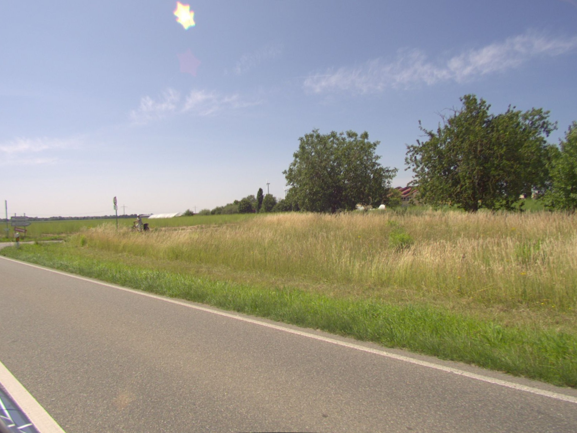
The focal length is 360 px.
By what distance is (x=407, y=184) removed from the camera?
26.2 meters

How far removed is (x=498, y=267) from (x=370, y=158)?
23764mm

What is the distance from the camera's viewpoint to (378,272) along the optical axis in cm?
845

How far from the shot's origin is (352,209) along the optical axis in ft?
96.5

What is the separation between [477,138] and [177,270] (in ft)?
59.4

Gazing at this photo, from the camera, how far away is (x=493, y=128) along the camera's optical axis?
782 inches

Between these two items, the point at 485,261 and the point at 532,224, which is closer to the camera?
the point at 485,261

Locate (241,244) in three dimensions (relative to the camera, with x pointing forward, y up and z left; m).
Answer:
(14.86, -1.13, 1.95)

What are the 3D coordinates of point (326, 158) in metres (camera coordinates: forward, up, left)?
(30.20, 4.67, -3.19)

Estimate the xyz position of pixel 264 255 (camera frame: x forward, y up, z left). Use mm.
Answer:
(12009, -1272, 788)

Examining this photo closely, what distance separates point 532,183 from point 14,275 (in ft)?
78.3

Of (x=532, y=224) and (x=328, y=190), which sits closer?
(x=532, y=224)

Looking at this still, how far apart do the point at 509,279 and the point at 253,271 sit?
21.7 feet

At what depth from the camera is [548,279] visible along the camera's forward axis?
281 inches

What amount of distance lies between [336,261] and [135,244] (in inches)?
414

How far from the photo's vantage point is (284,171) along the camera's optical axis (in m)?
35.7

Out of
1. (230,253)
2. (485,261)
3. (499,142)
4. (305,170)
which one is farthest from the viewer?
(305,170)

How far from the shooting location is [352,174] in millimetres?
31211

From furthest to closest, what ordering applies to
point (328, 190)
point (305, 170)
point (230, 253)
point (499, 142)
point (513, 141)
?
point (305, 170) > point (328, 190) > point (513, 141) > point (499, 142) > point (230, 253)

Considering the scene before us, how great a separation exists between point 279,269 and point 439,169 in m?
16.7

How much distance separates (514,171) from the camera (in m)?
21.4

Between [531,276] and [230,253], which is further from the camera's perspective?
[230,253]

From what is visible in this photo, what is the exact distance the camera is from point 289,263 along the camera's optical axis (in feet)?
34.6
